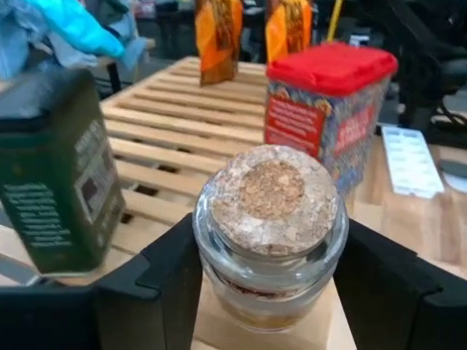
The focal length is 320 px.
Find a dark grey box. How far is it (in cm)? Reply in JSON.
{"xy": [48, 172], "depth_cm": 11.7}
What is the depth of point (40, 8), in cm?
102.2
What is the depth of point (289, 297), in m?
0.089
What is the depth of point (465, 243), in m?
0.393
